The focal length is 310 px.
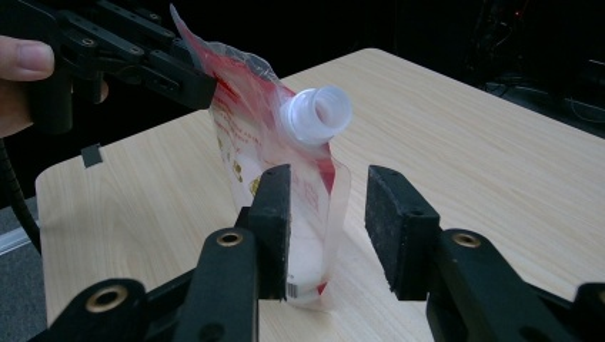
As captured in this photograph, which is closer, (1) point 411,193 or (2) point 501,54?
(1) point 411,193

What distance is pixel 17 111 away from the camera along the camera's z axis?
219 millimetres

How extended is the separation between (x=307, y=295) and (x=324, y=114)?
0.507 feet

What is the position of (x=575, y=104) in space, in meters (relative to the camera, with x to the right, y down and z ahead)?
(1.320, -0.318, 1.485)

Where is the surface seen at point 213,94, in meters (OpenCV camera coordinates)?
(-0.055, -0.047, 0.192)

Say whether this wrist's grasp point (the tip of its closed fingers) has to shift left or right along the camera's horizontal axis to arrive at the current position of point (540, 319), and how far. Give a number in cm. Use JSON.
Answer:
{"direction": "right", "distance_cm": 2.8}

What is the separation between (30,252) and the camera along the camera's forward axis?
3.314 ft

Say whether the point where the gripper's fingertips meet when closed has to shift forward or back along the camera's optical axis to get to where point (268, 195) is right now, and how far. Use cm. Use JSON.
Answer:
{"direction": "back", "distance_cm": 3.0}

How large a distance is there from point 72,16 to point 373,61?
485 mm

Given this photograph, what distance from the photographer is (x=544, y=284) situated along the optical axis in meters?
0.26

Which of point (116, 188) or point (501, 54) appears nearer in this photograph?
point (116, 188)

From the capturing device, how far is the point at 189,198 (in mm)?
345

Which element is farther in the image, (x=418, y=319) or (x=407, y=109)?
(x=407, y=109)

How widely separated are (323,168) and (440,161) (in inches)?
11.07

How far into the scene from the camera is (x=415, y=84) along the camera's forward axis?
1.643 feet

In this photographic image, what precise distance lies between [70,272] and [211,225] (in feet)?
0.43

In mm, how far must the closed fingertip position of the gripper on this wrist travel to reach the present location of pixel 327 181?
27

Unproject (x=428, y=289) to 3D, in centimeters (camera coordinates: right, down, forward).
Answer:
(3.1, 2.9, 7.5)

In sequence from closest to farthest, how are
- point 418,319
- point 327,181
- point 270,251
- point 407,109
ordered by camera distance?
point 270,251, point 327,181, point 418,319, point 407,109

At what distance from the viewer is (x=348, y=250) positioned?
11.36 inches

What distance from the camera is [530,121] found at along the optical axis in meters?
0.42

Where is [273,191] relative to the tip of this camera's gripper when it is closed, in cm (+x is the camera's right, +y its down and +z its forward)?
(-1.7, -0.1, -2.7)

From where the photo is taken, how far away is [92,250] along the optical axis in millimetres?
302

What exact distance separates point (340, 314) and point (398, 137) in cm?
24.3

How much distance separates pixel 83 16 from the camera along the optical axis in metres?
0.19

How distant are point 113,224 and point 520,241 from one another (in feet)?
1.32

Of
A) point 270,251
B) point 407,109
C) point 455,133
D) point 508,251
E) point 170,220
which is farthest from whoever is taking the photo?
point 407,109
